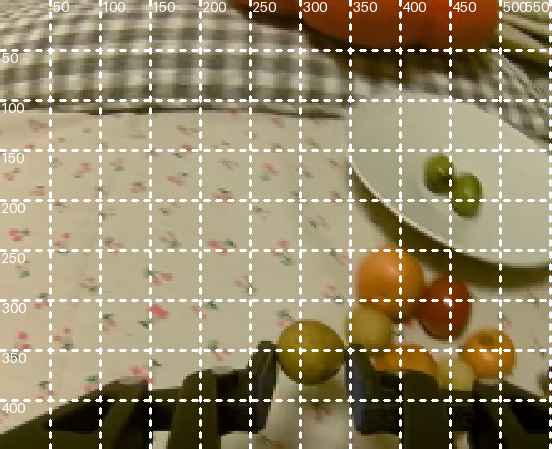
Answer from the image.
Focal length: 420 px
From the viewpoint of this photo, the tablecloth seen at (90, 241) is 27.0 centimeters away.
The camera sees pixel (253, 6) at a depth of 39.3 centimeters.
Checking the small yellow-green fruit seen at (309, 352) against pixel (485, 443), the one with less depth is pixel (485, 443).
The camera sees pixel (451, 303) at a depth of 23.1 centimeters.
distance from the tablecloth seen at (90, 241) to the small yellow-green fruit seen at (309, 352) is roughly 19.3 centimeters
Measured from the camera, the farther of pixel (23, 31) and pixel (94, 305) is pixel (23, 31).
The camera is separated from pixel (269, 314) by 24.6 centimeters.
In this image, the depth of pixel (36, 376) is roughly 20.0 centimeters.
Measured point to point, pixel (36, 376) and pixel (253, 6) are 37.8 centimeters apart.
